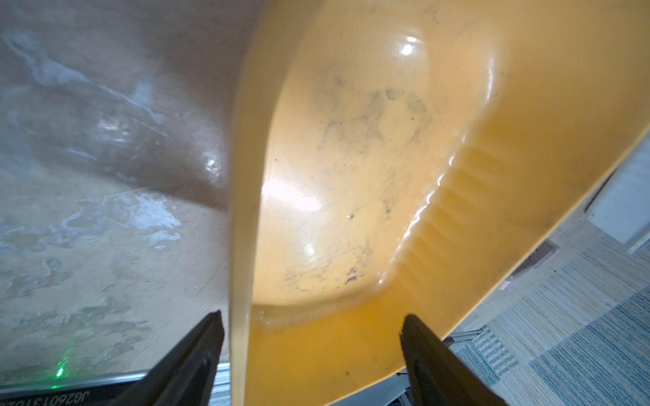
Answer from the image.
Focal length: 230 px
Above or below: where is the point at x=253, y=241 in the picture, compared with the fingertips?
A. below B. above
B

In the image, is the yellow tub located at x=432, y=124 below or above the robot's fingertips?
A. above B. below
A

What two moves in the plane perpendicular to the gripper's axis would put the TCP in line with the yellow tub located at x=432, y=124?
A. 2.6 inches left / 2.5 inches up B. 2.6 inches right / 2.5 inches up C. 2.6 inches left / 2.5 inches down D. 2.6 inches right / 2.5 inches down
B

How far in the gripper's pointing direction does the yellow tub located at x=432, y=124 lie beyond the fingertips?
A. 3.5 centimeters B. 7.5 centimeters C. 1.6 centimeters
B

